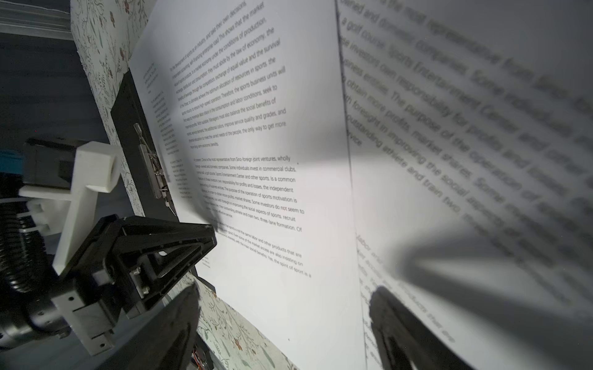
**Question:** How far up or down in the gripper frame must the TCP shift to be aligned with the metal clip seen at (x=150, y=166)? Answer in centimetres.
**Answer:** 4.5 centimetres down.

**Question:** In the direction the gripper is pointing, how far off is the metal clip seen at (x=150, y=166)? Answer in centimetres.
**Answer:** 25.0 centimetres.

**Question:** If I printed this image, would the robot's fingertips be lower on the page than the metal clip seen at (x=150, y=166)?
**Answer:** Yes.

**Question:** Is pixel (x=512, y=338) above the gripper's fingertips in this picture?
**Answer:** No.

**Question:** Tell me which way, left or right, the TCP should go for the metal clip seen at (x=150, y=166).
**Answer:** Left.

